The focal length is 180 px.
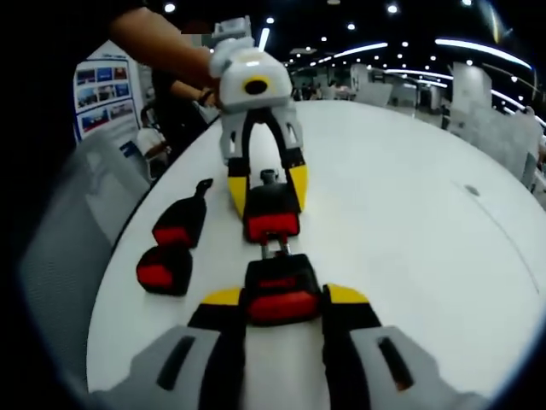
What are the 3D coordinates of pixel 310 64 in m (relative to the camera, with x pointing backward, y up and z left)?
(-4.211, 4.553, -1.006)

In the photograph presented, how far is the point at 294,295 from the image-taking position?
98mm

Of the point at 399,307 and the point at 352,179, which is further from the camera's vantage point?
the point at 352,179

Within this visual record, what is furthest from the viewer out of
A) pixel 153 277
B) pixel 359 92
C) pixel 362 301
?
pixel 359 92

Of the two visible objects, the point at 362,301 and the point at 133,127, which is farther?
the point at 133,127

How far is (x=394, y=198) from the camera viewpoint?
198mm

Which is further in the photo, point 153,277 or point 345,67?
point 345,67

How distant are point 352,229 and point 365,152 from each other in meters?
0.227

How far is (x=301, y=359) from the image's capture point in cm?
8.4

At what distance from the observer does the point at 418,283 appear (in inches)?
4.26

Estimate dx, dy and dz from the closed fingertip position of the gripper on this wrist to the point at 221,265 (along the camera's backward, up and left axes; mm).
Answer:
(-26, 13, 55)

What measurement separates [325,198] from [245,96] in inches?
5.73

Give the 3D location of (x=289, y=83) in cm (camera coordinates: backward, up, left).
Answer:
(-14.6, 12.5, -1.1)

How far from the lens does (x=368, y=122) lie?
0.554 m

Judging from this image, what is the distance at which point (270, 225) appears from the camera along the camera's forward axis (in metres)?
0.154

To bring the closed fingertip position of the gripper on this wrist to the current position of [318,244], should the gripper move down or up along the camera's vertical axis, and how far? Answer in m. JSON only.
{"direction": "up", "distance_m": 0.031}

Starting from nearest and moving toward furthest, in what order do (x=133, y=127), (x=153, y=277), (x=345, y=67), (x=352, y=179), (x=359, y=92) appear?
1. (x=153, y=277)
2. (x=352, y=179)
3. (x=359, y=92)
4. (x=133, y=127)
5. (x=345, y=67)

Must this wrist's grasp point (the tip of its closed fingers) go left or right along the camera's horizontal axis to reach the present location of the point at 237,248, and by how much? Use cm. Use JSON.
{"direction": "left", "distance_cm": 4.3}

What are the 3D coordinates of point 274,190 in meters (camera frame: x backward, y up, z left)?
(-0.186, 0.020, 0.004)

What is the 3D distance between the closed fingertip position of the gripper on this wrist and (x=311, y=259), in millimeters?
39

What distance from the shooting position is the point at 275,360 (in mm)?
85

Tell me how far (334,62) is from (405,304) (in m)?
6.267

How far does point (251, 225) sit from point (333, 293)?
0.293 ft

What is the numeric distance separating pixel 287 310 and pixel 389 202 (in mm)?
177

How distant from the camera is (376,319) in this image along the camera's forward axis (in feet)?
0.204

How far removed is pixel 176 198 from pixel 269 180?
0.154 metres

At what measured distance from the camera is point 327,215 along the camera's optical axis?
0.189 meters
